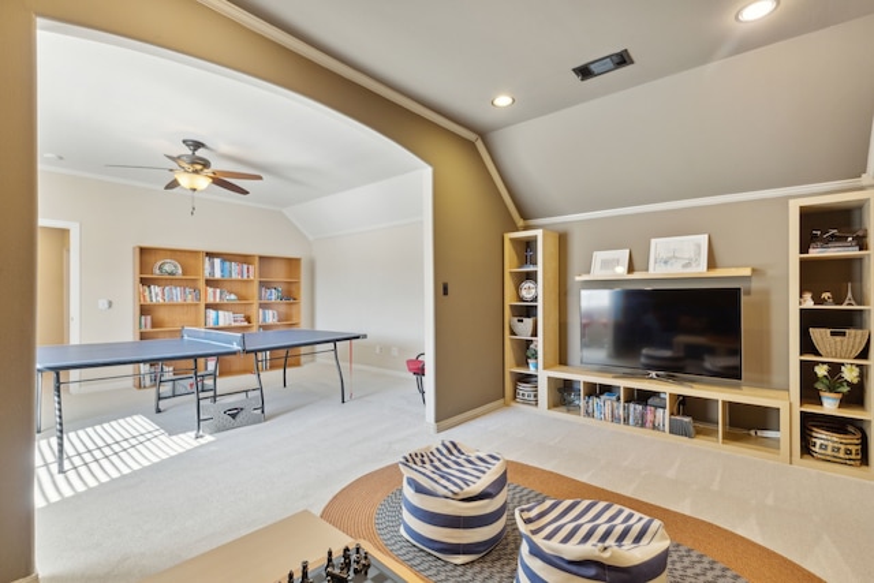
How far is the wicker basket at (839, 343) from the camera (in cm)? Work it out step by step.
Edge pixels: (810, 336), (869, 338)
True size ≈ 40.2 cm
Size in pixels = √((869 - 810)² + (338 - 336)²) = 59 px
Focal length ≈ 390 px
Distance from the camera = focal length · true size / size in pixels = 390 · 40.2 / 59 = 265.7 cm
